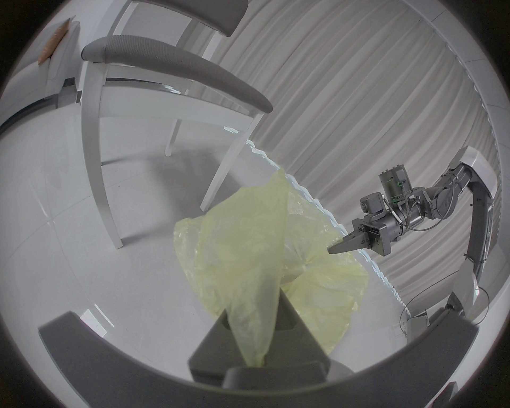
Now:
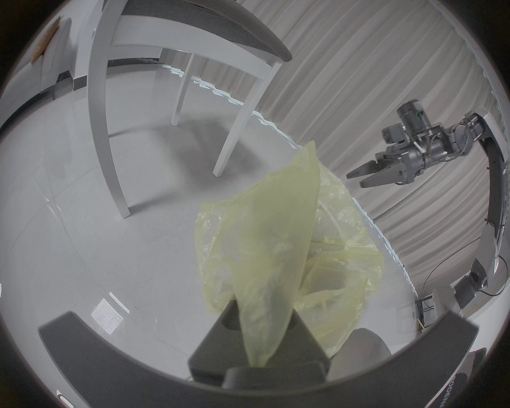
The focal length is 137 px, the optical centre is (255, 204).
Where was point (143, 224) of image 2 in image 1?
[134, 256]
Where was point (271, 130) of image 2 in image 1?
[261, 159]
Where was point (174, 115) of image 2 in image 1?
[168, 145]
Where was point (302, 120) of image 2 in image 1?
[291, 150]
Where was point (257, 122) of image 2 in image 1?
[249, 150]
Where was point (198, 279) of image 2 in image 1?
[182, 308]
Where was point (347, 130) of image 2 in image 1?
[335, 160]
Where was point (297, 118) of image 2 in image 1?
[287, 148]
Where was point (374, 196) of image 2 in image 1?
hidden
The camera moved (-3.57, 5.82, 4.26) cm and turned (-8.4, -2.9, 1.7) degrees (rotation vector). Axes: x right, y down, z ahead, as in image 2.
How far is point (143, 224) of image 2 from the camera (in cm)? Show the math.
Match in image 1: (134, 256)
Lens distortion: too large to triangulate
Depth by eye ≈ 28.5 cm
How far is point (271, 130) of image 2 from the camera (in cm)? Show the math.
Match in image 1: (261, 159)
Lens distortion: too large to triangulate
Depth by eye ≈ 116.2 cm
